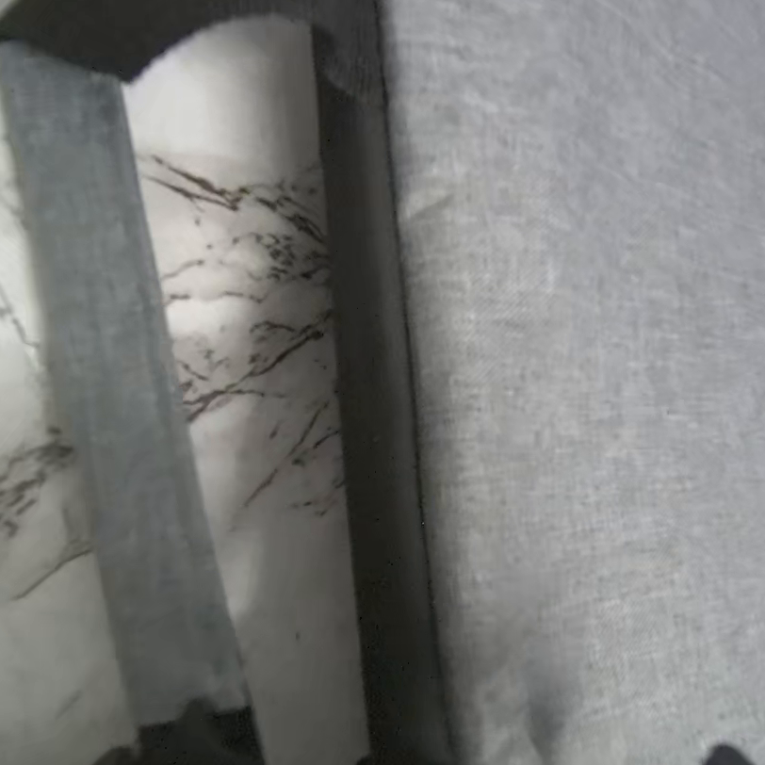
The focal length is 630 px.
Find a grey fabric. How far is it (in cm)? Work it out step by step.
Location: (62, 102)
Endpoints: (49, 58), (184, 708)
Apparent span = √((184 − 49)² + (708 − 58)²) = 664 px
True span ≈ 9.8 cm
Depth = focal length × true span ÷ apparent span = 630 × 9.8 ÷ 664 = 9.3 cm
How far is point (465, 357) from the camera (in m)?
0.10
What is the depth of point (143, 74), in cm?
10.0
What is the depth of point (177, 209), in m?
0.11
